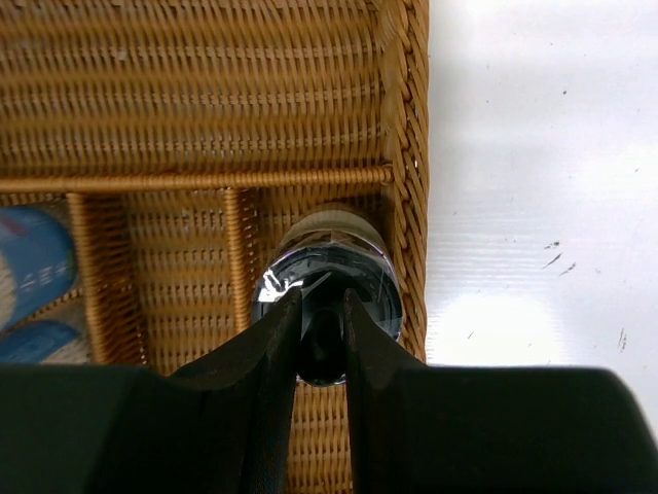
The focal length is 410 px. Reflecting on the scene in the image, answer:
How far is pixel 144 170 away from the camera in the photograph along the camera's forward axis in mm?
256

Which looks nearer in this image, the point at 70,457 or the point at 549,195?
the point at 70,457

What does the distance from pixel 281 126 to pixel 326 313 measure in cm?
15.3

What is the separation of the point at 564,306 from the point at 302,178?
0.220 metres

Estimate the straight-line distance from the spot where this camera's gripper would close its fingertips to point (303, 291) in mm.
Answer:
8

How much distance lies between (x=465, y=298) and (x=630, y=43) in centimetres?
19.6

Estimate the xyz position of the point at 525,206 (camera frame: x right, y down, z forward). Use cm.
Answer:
(13.0, -2.6, 27.7)

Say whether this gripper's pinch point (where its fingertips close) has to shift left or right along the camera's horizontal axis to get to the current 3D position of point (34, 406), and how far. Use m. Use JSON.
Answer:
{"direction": "left", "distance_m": 0.019}

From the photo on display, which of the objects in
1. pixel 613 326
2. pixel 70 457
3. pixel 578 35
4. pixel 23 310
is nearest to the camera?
pixel 70 457

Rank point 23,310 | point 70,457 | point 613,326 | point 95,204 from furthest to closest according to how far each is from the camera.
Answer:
point 613,326 → point 95,204 → point 23,310 → point 70,457

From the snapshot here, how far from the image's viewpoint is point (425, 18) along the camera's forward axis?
194 mm

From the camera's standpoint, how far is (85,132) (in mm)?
249

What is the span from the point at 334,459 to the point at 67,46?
33.4cm

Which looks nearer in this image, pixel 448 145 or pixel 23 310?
pixel 23 310

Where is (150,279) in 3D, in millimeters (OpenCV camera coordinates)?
(-128, 24, 273)

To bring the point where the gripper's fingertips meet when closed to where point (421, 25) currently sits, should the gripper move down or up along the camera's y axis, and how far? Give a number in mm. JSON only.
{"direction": "up", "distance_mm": 125}

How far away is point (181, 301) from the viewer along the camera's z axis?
280mm

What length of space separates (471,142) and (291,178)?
13.0 centimetres

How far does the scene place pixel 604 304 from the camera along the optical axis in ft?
0.972

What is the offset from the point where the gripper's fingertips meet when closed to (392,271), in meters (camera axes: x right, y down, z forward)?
(0.028, -0.008, 0.013)

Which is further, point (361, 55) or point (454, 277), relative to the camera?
point (454, 277)

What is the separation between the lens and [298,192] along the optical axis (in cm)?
26.5

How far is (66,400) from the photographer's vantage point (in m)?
0.033

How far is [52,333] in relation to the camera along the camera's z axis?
224 millimetres

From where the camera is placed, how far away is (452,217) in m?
0.278

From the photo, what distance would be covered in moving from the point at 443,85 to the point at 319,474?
0.299 meters

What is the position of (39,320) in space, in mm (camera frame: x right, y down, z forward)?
(-174, 45, 233)
